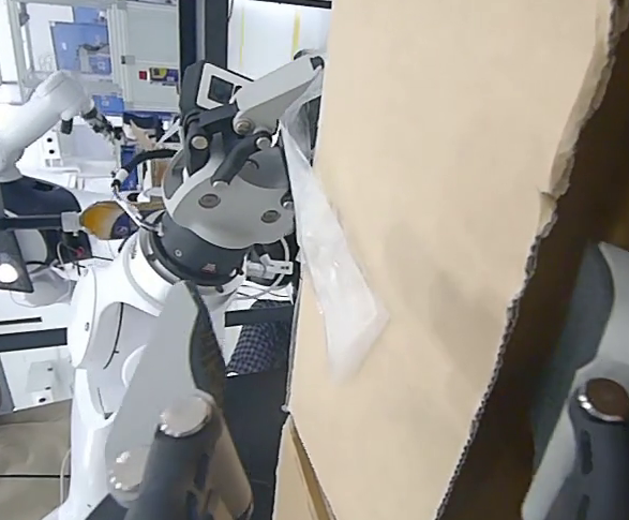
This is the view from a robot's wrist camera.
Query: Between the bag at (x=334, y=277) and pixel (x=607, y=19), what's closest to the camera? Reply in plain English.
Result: The nearer one is pixel (x=607, y=19).
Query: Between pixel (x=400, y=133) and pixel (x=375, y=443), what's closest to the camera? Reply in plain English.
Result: The nearer one is pixel (x=400, y=133).
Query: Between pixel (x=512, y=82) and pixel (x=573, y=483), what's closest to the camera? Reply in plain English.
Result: The nearer one is pixel (x=573, y=483).
